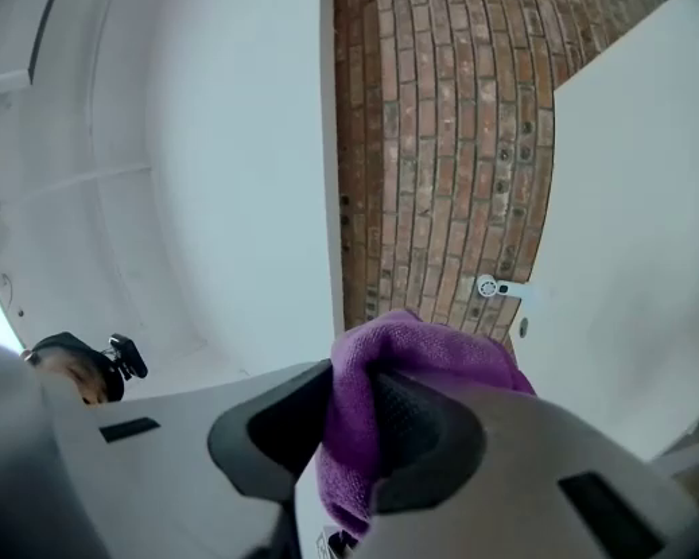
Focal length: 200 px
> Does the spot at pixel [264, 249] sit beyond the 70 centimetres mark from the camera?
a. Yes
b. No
a
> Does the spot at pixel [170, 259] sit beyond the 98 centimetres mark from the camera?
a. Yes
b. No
a
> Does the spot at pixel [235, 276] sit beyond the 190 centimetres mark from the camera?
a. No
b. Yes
a
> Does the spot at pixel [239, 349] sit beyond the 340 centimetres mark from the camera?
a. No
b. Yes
a
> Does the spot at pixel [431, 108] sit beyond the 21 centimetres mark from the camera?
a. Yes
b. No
a
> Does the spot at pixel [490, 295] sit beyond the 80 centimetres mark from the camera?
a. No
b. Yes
a
